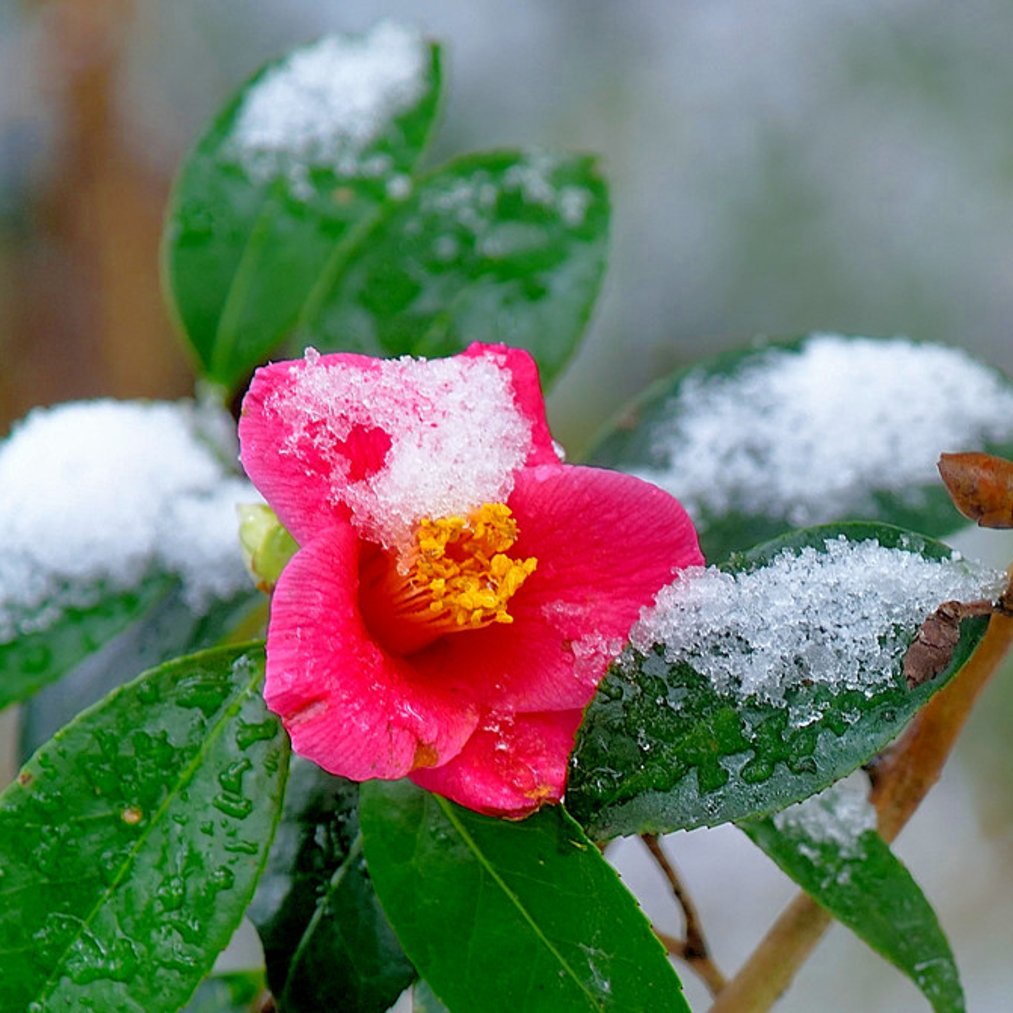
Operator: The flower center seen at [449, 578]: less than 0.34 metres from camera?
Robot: yep
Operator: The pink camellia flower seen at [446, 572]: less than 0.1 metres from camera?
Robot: nope
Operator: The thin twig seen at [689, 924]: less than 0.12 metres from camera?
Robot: nope
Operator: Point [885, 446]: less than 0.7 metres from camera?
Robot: yep
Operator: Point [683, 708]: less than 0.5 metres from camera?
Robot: yep
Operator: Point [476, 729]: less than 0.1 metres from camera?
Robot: nope
